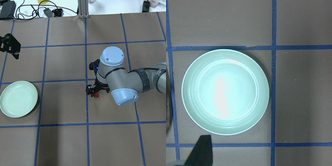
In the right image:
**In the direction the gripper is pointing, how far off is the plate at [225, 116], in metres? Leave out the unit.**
0.330

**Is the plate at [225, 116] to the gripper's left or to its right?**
left

